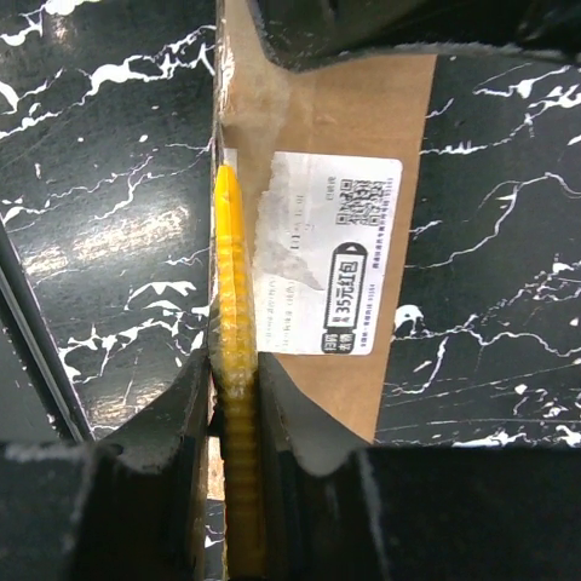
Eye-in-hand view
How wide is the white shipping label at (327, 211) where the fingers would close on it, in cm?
That'd be about 4.9 cm.
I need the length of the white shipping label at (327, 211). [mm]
About 75 mm.
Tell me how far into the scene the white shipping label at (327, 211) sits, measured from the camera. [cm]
I'd say 16.8 cm.
